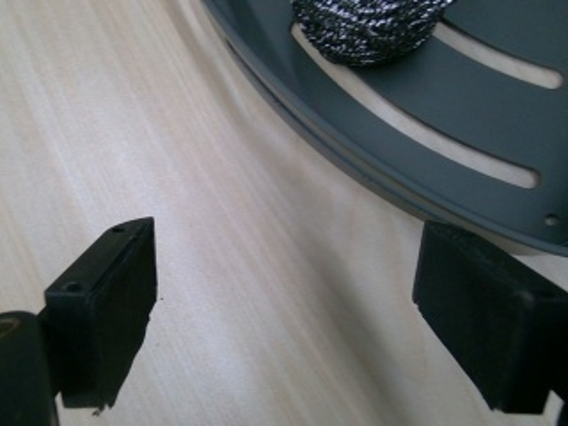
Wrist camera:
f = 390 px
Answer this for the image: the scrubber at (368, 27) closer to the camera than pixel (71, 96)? yes
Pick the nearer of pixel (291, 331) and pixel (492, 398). pixel (492, 398)
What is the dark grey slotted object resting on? A pale wood-grain surface
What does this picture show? A black gripper is over a pale wood-grain surface, near a dark grey slotted container with a shiny metal scourer in it.
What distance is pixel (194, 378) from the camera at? 165mm
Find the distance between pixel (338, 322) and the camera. 162mm
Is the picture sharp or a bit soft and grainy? A bit soft and grainy
